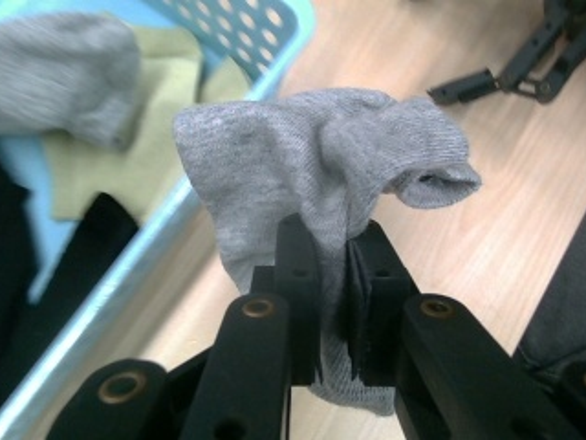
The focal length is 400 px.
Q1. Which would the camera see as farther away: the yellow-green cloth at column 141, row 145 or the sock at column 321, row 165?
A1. yellow-green cloth

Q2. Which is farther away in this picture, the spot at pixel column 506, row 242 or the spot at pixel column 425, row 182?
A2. spot at pixel column 506, row 242

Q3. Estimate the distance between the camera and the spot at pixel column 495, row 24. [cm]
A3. 29.8

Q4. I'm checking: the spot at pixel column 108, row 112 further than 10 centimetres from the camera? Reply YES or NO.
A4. YES

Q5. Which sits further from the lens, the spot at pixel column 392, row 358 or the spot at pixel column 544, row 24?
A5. spot at pixel column 544, row 24

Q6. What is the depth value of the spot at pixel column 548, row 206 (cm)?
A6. 28.2

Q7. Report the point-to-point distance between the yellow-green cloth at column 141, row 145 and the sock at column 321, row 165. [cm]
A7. 16.4

